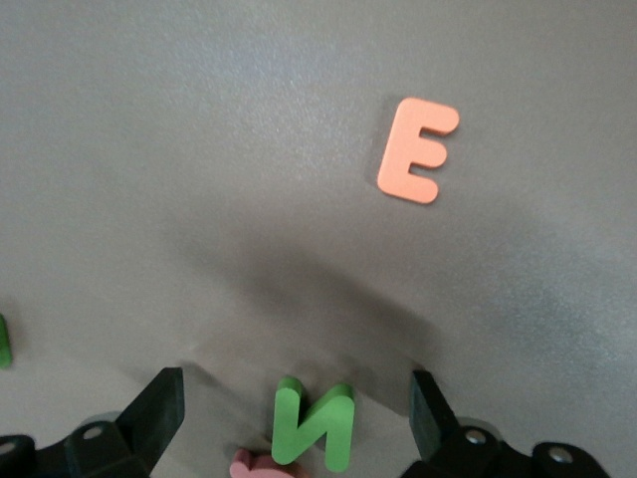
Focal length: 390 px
1. Which has the larger depth value, the spot at pixel (546, 241) or the spot at pixel (568, 459)? Reply in plain English.
It would be the spot at pixel (546, 241).
2. What is the depth value of the spot at pixel (465, 327), in centimetres? Reply in plain English.
Roughly 14.0 cm.
3. I'm wondering how far the spot at pixel (568, 459) is from the spot at pixel (86, 162). I need it in centimetres. Reply in plain English.
Looks like 17.7 cm.
4. depth from camera for the spot at pixel (589, 258)
I need it in centimetres. Reply in plain English.
13.3 cm from the camera.
5. What distance is there between the spot at pixel (465, 327) and the spot at pixel (589, 258), in centimetres? Reply in plain English.
approx 4.8 cm
6. Less than 30 cm between the lens and the spot at pixel (501, 124)? Yes or no?
Yes.
7. How far is the spot at pixel (546, 241) located from the spot at pixel (501, 124), in centimetres? Reply in plain English.
4.3 cm or so.
8. What's the depth to the spot at pixel (86, 162), in centimetres? Reply in plain English.
Maybe 14.3 cm.
